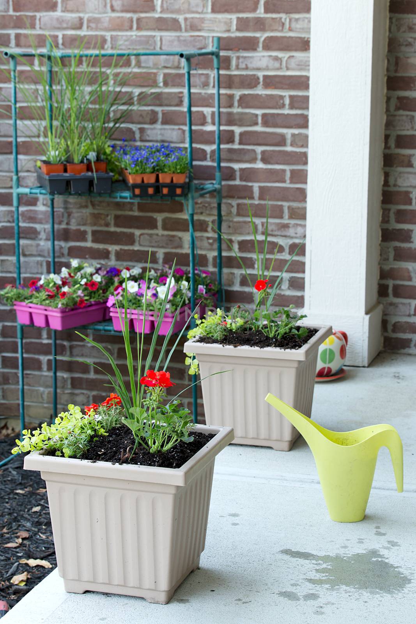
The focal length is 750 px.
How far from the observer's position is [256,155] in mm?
3334

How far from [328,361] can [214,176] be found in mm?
1142

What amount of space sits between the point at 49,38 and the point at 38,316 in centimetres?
127

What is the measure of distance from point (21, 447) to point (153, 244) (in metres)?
2.25

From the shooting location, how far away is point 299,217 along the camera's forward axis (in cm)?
333

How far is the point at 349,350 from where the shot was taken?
297 centimetres

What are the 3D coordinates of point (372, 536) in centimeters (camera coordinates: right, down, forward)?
(34, 46, 155)

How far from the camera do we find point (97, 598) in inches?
52.2

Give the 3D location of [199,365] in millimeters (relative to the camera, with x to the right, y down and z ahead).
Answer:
(-25, 151, 2121)

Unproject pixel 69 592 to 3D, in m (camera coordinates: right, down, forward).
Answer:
(-0.25, 0.50, 1.35)

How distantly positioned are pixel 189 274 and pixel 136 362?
56cm

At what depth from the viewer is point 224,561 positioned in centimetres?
145

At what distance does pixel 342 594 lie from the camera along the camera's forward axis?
4.33ft

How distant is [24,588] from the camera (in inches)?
102

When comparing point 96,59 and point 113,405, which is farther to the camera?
point 96,59

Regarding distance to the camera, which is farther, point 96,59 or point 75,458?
point 96,59

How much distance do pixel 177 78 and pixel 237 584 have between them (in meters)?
2.54

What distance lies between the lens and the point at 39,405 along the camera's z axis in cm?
388

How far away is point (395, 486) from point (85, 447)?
83cm

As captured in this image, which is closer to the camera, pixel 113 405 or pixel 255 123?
pixel 113 405

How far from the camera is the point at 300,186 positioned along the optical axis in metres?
3.30
